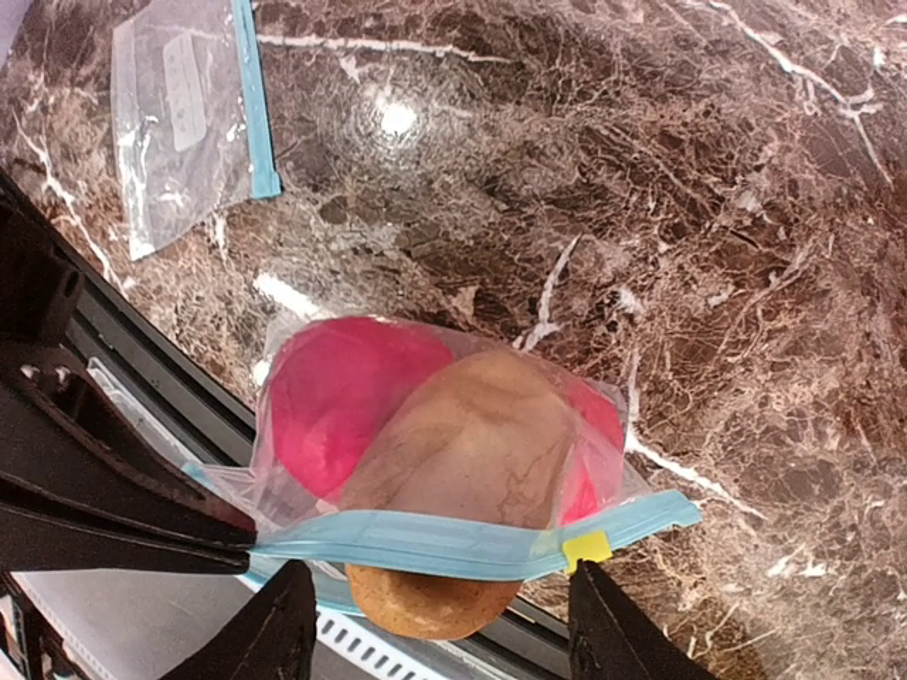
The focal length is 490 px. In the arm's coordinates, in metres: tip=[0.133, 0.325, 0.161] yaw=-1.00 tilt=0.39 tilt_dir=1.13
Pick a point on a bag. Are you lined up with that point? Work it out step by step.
Bag: pixel (187, 88)
Where the gripper would land: (446, 577)
Gap right in the image ~ -0.204 m
Gap up in the image ~ 0.200 m
Image right, in the arm's axes = (cos(yaw), sin(yaw)) = (cos(-1.00), sin(-1.00)) = (0.540, -0.841)
Image up, in the arm's axes = (-sin(yaw), cos(yaw)) = (0.841, 0.540)
Move = gap right * image right + gap up * image up = -0.204 * (0.540, -0.841) + 0.200 * (0.841, 0.540) = (0.058, 0.280) m
New position = tip + move = (0.133, 0.325) + (0.058, 0.280) = (0.191, 0.605) m
Length of the move = sqrt(0.058**2 + 0.280**2) = 0.286 m
Lined up (within 0.02 m)? 0.286 >= 0.02, so no
